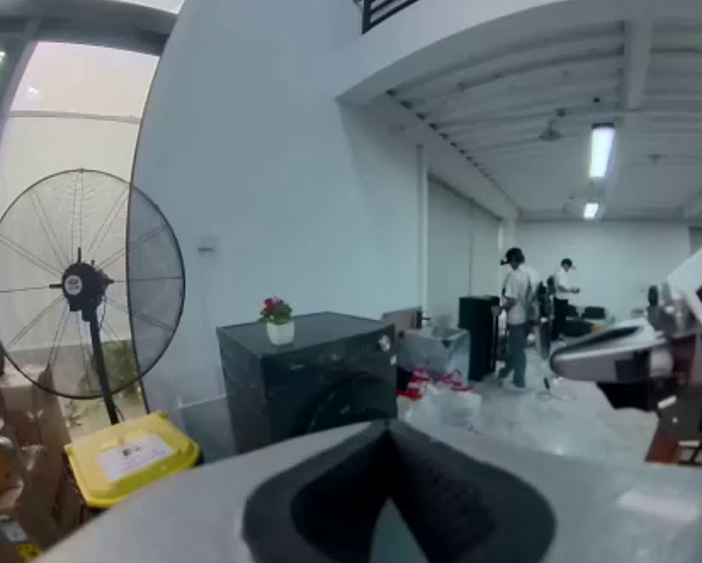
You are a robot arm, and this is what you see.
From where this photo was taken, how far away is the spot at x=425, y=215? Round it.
243 cm
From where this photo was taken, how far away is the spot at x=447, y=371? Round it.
189 cm
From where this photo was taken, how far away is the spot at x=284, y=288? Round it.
152 cm
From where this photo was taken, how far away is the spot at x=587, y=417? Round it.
159 cm
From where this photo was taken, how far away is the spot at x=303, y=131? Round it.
154 cm
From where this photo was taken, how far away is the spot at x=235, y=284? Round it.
133 cm
